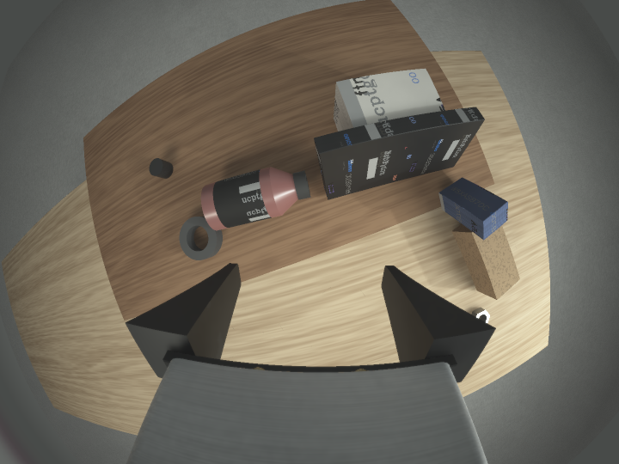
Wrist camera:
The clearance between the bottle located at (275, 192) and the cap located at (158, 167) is 0.08 meters.
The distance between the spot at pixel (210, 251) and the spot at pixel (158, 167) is 0.13 meters.
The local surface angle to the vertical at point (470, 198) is 32°.
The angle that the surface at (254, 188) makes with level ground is 7°.
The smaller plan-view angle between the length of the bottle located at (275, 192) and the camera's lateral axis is 12°.
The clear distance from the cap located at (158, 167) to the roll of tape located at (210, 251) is 0.07 meters.
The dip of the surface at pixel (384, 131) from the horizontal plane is 18°.
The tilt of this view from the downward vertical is 4°.
